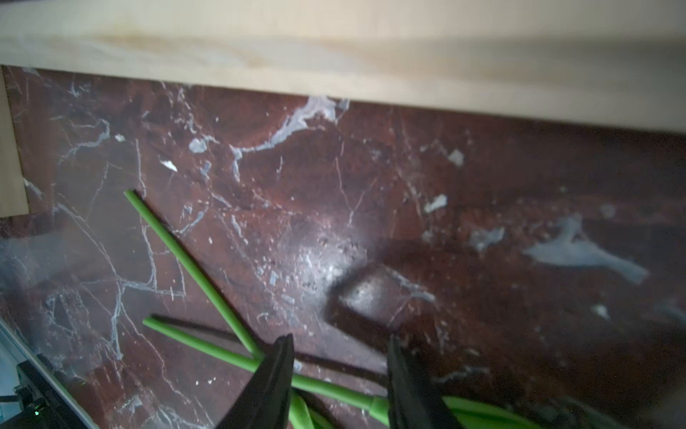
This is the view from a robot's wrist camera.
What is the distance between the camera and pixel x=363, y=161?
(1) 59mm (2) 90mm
2
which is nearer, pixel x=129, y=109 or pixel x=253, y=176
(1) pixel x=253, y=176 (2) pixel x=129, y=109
1
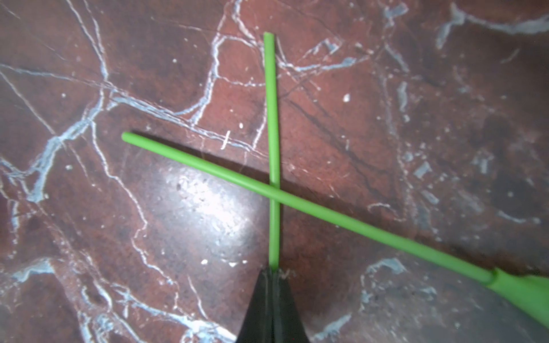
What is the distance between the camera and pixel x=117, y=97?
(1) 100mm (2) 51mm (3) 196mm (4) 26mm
1
